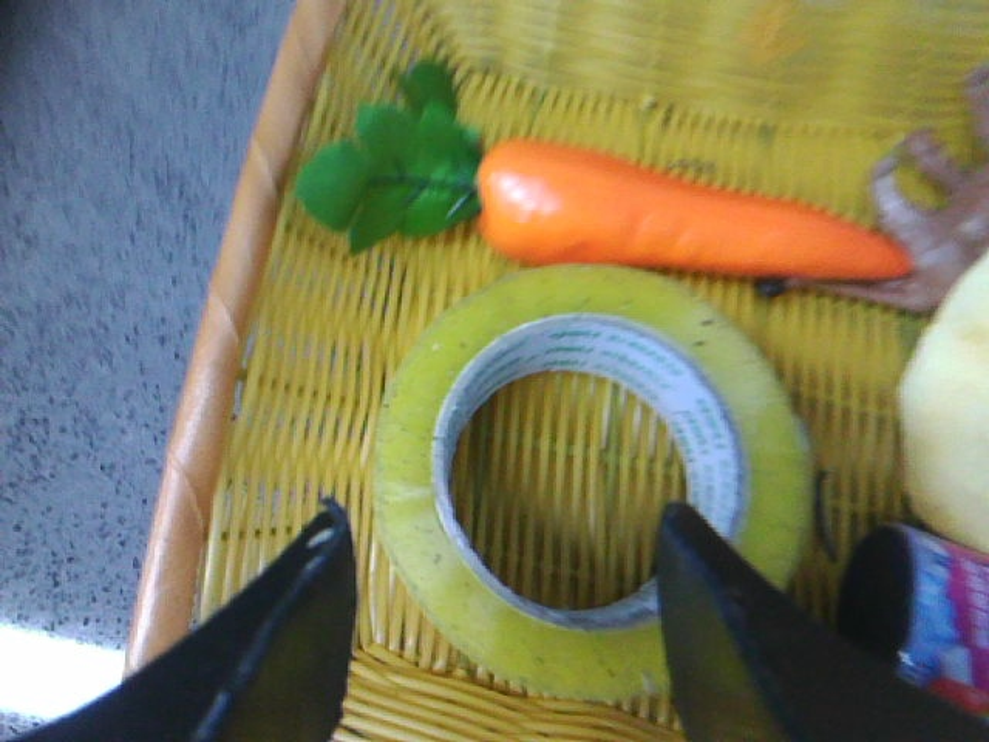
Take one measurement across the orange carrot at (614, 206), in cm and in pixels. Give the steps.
Physical span: about 11.5 cm
Endpoints: (481, 199), (839, 219)
Apparent span = sqrt((839 - 481)^2 + (219 - 199)^2) = 359 px
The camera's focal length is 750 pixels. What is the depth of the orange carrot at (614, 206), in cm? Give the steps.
Depth = focal length * physical span / apparent span = 750 * 11.5 / 359 = 24.0 cm
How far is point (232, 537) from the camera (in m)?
0.19
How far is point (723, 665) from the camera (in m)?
0.09
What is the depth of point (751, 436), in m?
0.20
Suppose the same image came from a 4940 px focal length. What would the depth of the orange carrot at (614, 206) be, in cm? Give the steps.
Depth = focal length * physical span / apparent span = 4940 * 11.5 / 359 = 158.2 cm
